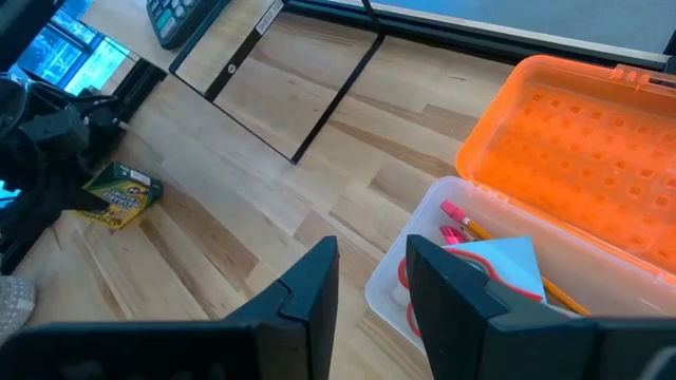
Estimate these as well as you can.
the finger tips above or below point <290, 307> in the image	Above.
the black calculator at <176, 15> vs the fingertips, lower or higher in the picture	Higher.
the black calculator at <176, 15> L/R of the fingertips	Left.
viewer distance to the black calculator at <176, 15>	34.2 centimetres.
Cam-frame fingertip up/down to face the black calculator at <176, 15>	Up.
